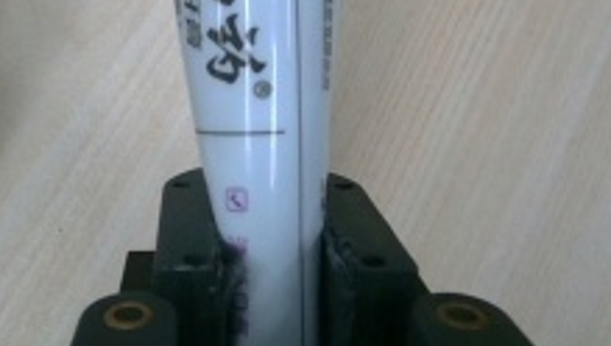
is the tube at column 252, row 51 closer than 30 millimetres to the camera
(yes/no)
No
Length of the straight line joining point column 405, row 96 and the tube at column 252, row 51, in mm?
112 millimetres
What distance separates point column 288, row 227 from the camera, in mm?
68 millimetres
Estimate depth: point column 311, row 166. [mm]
68 millimetres
